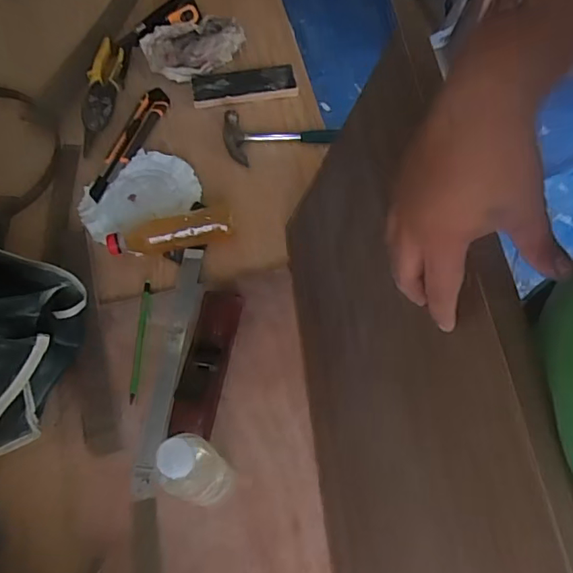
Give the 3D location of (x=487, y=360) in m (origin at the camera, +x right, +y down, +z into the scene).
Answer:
(0.132, 0.049, 0.346)

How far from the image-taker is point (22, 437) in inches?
25.24

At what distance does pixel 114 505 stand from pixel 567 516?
488mm

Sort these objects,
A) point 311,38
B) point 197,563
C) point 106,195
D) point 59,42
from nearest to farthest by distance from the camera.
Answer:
point 197,563, point 106,195, point 59,42, point 311,38

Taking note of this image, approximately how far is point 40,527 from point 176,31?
0.800 meters

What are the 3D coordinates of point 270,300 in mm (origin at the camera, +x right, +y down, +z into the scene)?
(-22, 19, 715)

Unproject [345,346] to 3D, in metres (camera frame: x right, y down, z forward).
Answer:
(0.059, 0.061, 0.530)

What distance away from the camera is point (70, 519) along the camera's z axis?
60.0 cm

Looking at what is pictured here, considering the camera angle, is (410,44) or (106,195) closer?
(410,44)

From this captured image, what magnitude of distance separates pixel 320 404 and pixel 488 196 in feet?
0.996

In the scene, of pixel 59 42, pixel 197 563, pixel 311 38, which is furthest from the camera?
pixel 311 38

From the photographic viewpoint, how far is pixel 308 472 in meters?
0.619

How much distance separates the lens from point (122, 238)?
28.96 inches

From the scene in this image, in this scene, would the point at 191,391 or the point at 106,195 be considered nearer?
the point at 191,391

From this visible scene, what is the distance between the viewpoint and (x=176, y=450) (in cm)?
45.2

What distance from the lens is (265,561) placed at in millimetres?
582

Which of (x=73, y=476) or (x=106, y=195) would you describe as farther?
(x=106, y=195)

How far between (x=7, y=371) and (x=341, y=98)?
142.7cm

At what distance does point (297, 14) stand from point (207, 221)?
134.6cm

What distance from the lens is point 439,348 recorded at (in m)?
0.405

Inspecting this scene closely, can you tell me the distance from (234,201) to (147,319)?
24.5 centimetres

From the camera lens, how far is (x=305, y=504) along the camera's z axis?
60.6 centimetres

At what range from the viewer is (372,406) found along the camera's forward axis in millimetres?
497
